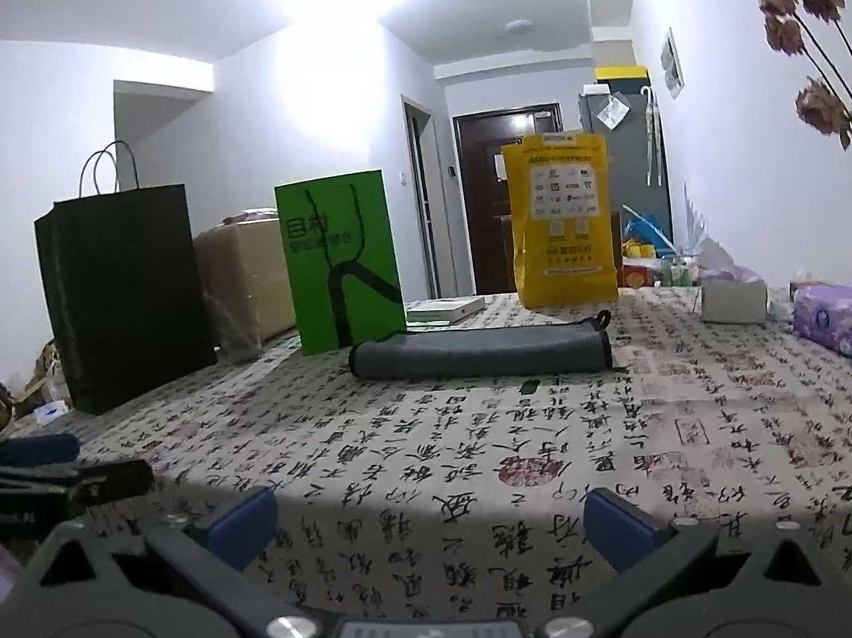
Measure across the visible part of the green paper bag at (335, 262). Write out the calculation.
True span ~ 16.6 cm
Edges: (288, 271), (393, 253)
Span in pixels = sqrt((393 - 288)**2 + (271 - 253)**2) = 107 px
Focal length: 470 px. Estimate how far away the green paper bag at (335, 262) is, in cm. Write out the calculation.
Depth = focal length * true span / span in pixels = 470 * 16.6 / 107 = 72.9 cm
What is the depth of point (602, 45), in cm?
306.3
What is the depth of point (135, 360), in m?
0.625
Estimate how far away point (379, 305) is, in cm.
73.4
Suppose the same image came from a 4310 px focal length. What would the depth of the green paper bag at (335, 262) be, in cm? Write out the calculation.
Depth = focal length * true span / span in pixels = 4310 * 16.6 / 107 = 668.7 cm
